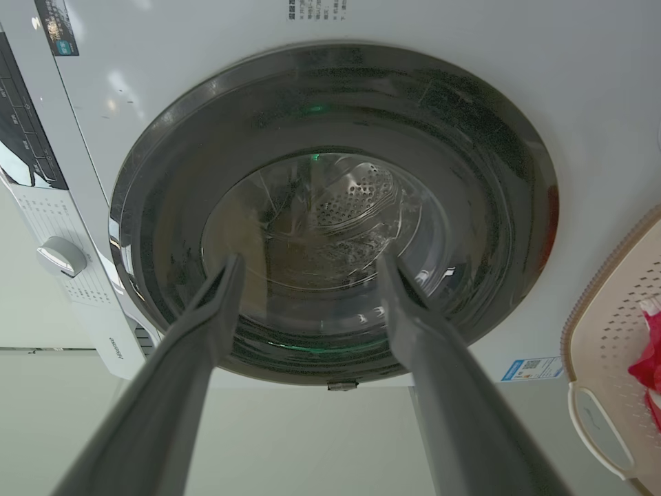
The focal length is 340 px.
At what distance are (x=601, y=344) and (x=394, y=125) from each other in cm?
45.4

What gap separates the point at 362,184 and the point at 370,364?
291 millimetres

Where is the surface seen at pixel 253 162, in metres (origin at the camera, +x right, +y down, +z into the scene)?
(-0.073, -0.080, 0.314)

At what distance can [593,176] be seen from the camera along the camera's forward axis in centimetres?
39.9

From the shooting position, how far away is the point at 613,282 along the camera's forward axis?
447 mm

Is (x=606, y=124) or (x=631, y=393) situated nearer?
(x=606, y=124)

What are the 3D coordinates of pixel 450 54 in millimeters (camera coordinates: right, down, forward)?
(103, -168, 299)

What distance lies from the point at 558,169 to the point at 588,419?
12.91 inches

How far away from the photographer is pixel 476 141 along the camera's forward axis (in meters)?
0.311

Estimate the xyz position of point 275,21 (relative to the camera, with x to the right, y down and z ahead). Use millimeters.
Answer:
(-45, -184, 271)

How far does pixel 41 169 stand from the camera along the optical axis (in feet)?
1.135

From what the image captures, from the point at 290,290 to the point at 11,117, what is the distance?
38.6 centimetres

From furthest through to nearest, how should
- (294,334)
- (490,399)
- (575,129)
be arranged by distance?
(294,334) > (575,129) > (490,399)

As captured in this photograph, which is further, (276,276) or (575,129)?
(276,276)

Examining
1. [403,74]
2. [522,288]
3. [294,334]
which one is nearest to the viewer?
[403,74]

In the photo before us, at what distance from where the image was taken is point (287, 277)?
0.504 meters

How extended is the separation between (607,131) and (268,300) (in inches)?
17.88

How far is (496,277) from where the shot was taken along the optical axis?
433mm

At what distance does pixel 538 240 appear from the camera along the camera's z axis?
39.4 cm

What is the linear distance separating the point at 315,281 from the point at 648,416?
0.467 metres

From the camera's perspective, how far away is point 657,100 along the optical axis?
13.82 inches

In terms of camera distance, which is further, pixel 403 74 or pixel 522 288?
pixel 522 288

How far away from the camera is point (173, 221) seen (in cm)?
34.4
